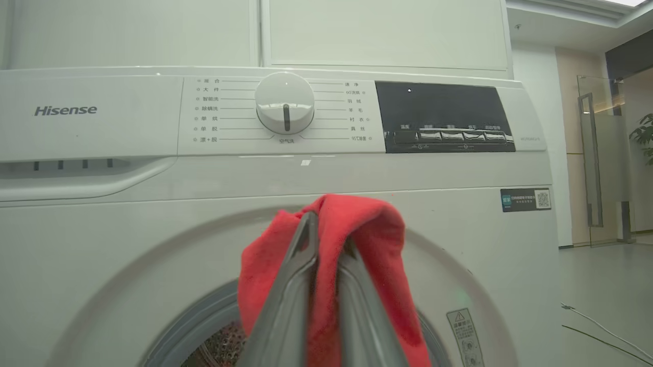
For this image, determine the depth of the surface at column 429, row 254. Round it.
about 10 inches

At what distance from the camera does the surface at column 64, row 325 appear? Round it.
about 8 inches

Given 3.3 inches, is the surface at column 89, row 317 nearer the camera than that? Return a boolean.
false

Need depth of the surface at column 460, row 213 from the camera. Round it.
about 10 inches

